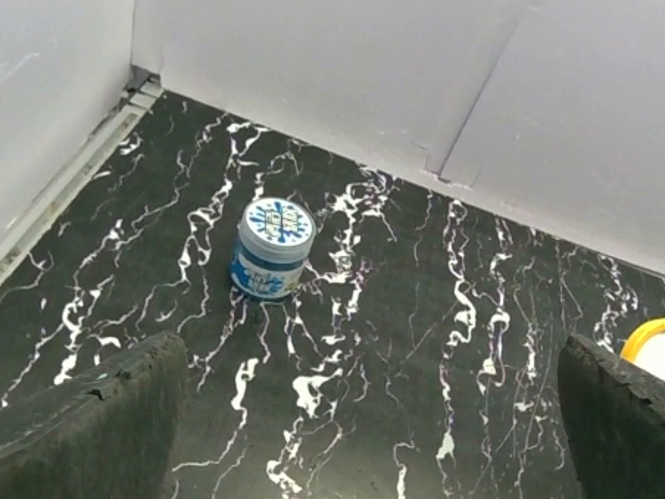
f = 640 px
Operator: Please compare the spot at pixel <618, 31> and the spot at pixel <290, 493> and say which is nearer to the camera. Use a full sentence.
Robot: Between the spot at pixel <290, 493> and the spot at pixel <618, 31>, the nearer to the camera turns out to be the spot at pixel <290, 493>.
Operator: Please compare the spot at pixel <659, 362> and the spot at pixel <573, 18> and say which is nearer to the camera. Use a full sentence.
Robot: Between the spot at pixel <573, 18> and the spot at pixel <659, 362>, the nearer to the camera turns out to be the spot at pixel <659, 362>.
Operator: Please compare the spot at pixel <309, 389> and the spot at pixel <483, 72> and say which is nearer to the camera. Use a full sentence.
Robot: Between the spot at pixel <483, 72> and the spot at pixel <309, 389>, the nearer to the camera turns out to be the spot at pixel <309, 389>.
